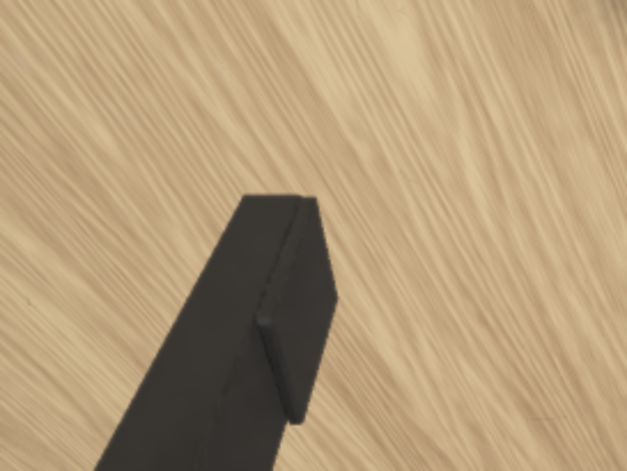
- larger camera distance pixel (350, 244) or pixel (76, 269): pixel (76, 269)
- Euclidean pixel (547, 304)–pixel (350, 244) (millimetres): 97
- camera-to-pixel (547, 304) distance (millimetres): 361
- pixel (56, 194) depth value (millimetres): 389
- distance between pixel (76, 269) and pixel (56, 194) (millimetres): 48
